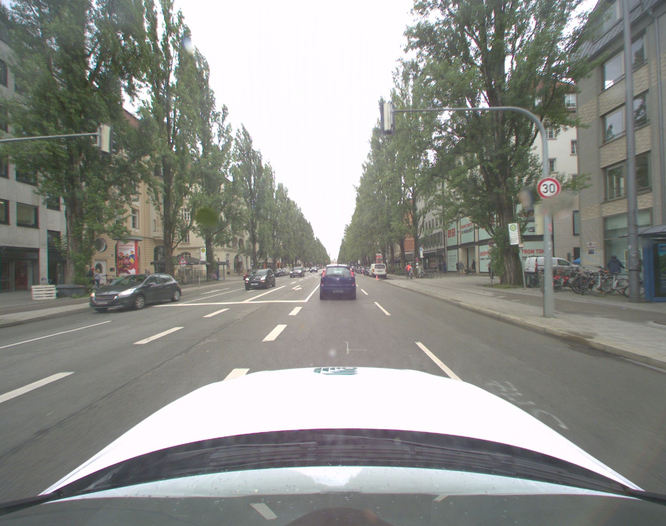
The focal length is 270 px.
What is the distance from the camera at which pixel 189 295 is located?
17.6m

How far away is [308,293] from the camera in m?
15.2

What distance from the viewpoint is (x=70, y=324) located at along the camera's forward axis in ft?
27.1

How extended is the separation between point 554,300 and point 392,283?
41.4ft

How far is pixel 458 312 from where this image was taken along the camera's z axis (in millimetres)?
8977

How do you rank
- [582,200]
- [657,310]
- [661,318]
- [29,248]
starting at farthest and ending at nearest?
[29,248] → [582,200] → [657,310] → [661,318]

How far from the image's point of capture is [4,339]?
21.2 feet

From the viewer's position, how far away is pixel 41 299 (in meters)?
14.7

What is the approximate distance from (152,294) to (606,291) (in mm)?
19056

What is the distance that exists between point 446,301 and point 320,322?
667 centimetres

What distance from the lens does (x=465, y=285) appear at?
59.1 feet

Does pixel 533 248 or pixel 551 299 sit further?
pixel 533 248

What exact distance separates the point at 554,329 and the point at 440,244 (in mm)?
40520

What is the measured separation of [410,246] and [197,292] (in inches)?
2186

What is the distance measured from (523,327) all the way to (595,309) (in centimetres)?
353

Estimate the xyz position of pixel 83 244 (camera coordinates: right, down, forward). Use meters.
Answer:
(-15.62, -1.10, 16.72)

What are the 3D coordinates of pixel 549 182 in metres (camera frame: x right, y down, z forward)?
(5.83, -2.14, 7.29)

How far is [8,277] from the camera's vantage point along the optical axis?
876 inches

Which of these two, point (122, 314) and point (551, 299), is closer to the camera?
point (122, 314)

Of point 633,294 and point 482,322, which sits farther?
point 633,294

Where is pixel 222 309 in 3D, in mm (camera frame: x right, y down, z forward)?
(-4106, 1714, 9909)

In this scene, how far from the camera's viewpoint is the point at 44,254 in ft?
70.9

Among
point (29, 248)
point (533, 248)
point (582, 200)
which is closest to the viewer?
point (582, 200)
